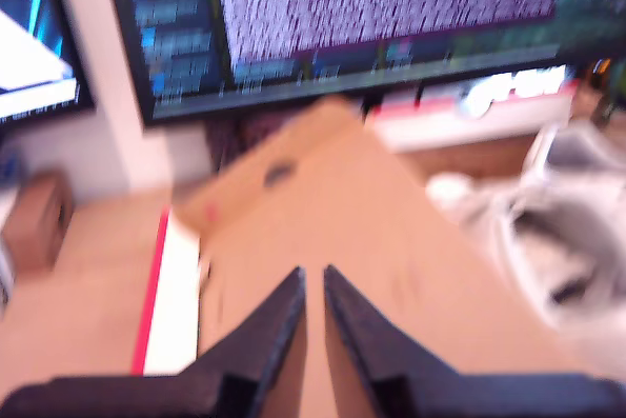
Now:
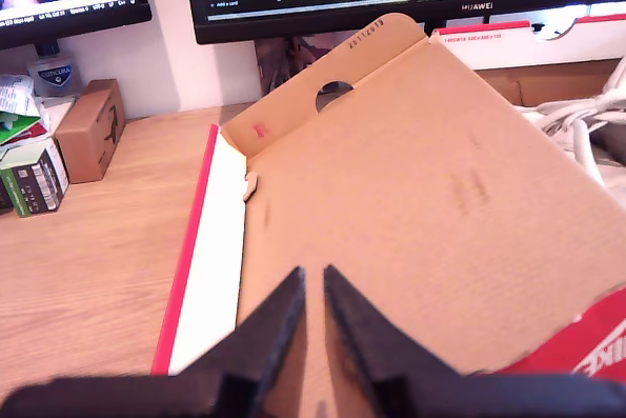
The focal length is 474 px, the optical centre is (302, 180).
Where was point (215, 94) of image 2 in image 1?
[164, 173]
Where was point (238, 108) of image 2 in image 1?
[188, 187]
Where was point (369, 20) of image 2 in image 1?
[309, 106]
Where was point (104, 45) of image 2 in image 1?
[49, 136]
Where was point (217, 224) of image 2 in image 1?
[169, 329]
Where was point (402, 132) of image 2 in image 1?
[343, 226]
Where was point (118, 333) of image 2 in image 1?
out of view
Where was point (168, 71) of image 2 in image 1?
[116, 155]
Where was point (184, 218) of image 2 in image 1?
[136, 315]
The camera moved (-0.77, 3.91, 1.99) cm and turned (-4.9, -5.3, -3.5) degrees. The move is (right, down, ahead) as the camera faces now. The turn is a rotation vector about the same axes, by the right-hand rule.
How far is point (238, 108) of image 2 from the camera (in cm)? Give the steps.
Same point in image 1: (188, 187)
Lens distortion: small
Without the rotation = (188, 187) rotated by (4.9, 5.3, 3.5) degrees = (234, 141)
Parallax in y = 141 − 108 = 33 px
Pixels from centre = 141 − 180 = -39 px
Depth = (focal length × move down − pixels from centre × move ahead) / parallax = (474 × 3.91 − (-39) × 1.99) / 33 = (1853.34 − (-77.61)) / 33 = 1930.95 / 33 = 58.5 cm
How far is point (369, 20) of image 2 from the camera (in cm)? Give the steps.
Same point in image 1: (309, 106)
Lens distortion: small
Without the rotation = (309, 106) rotated by (4.9, 5.3, 3.5) degrees = (359, 65)
Parallax in y = 65 − 20 = 45 px
Pixels from centre = 65 − 180 = -115 px
Depth = (focal length × move down − pixels from centre × move ahead) / parallax = (474 × 3.91 − (-115) × 1.99) / 45 = (1853.34 − (-228.85)) / 45 = 2082.19 / 45 = 46.3 cm
